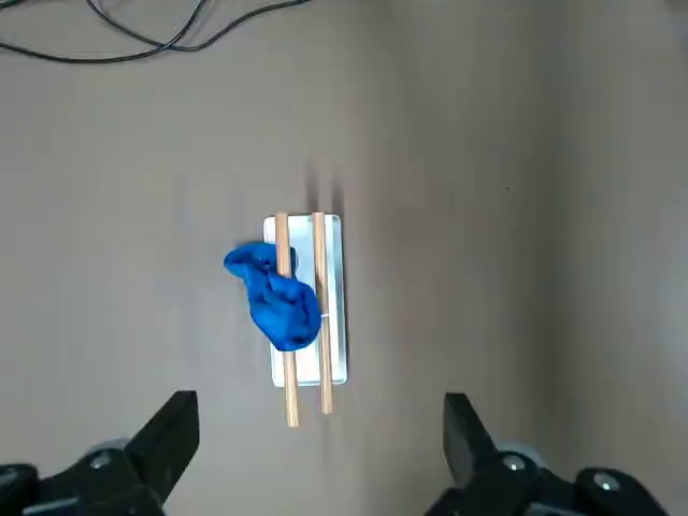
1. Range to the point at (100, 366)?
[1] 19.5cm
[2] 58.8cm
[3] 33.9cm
[2]
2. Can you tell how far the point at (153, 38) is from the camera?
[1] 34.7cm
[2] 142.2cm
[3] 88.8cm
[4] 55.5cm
[4]
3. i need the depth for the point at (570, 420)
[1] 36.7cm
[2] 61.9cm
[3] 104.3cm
[2]
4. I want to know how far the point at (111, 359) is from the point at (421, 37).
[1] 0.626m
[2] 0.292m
[1]
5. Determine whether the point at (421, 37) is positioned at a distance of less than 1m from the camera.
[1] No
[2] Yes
[2]
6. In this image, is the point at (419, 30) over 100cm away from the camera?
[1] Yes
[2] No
[2]
